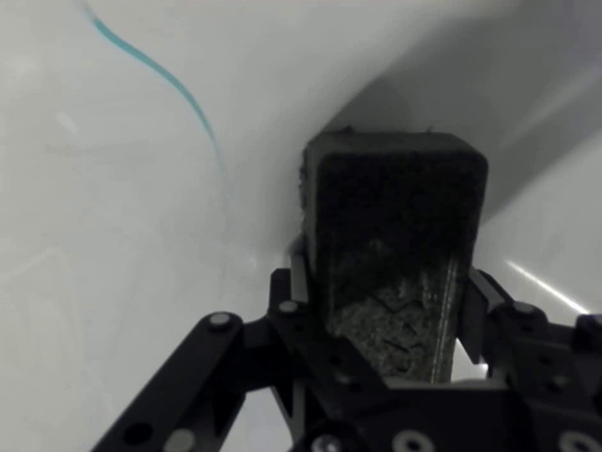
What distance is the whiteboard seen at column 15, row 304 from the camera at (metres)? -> 0.146m.
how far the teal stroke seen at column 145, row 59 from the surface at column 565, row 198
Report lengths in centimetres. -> roughly 15.5cm
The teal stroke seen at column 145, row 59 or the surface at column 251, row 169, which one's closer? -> Looks like the teal stroke seen at column 145, row 59.
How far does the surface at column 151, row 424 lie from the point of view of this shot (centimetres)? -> Approximately 8.4cm.
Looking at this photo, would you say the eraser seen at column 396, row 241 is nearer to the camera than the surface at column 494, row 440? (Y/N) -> N
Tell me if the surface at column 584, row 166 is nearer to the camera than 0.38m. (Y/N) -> Y
